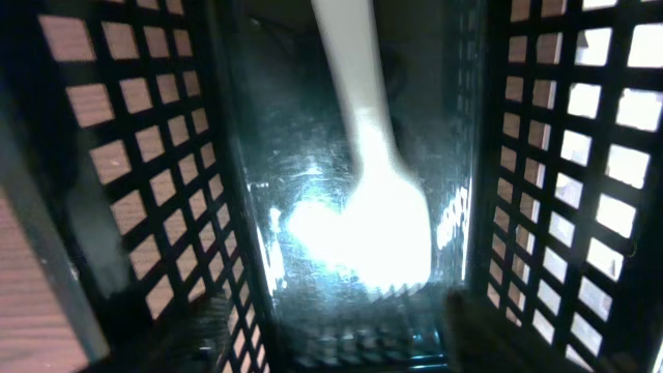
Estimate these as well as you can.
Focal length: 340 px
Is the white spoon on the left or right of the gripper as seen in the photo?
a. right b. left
a. right
